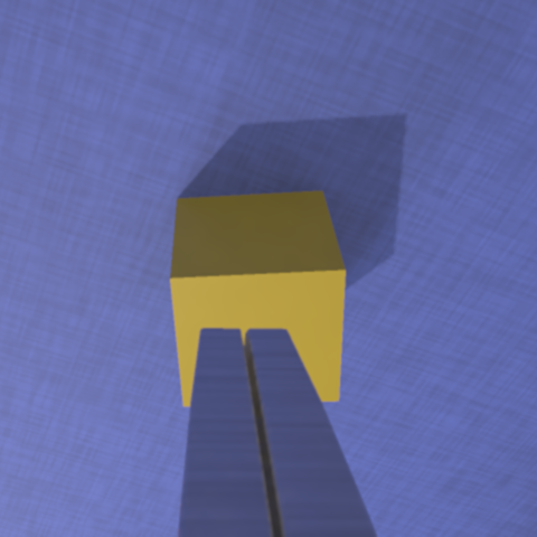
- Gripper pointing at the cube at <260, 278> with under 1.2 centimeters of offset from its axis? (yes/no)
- No.
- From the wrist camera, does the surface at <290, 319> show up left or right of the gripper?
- Right.
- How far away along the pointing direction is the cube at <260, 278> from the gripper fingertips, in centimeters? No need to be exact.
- 6 centimeters.
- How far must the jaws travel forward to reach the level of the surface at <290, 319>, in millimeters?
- 65 millimeters.
